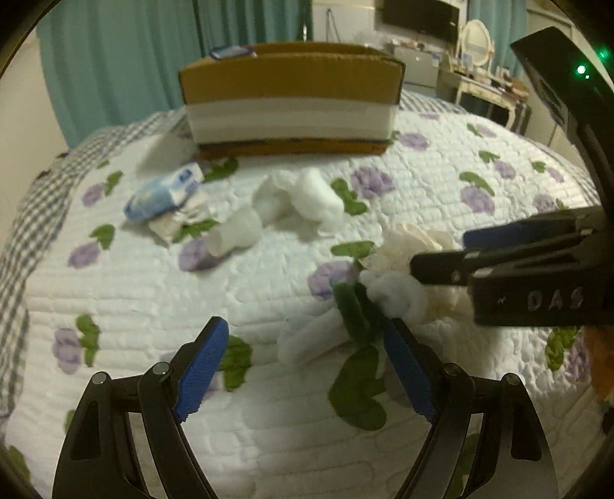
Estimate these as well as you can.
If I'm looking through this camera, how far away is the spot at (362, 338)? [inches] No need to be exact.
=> 4 inches
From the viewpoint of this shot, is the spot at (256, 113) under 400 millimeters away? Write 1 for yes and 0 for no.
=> 1
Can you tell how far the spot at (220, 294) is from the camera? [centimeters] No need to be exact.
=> 15 centimeters
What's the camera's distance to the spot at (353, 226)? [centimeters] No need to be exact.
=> 18 centimeters
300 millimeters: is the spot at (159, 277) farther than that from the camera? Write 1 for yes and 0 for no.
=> 0
